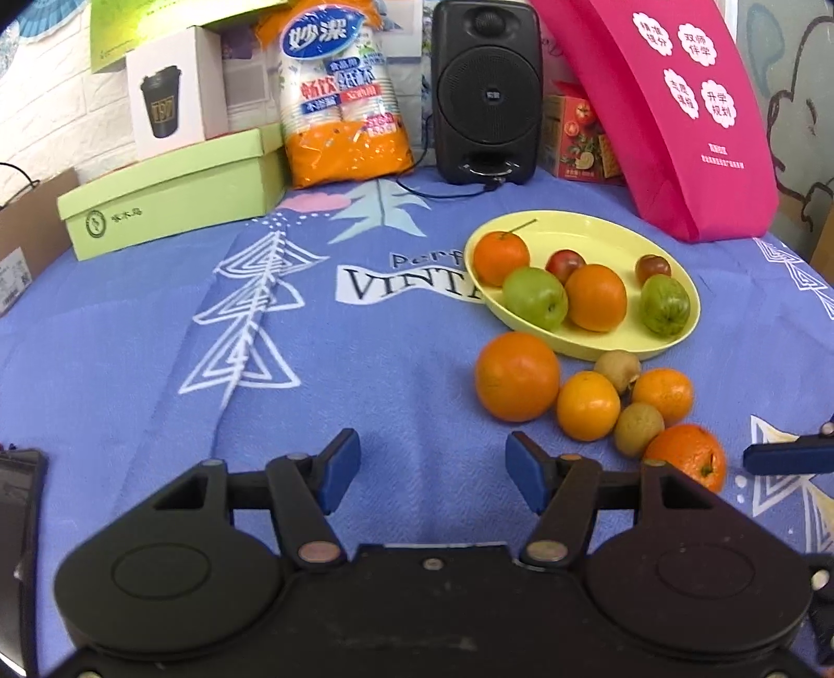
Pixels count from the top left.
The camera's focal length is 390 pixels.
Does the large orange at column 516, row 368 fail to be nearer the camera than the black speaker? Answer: no
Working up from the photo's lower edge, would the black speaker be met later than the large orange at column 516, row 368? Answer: yes
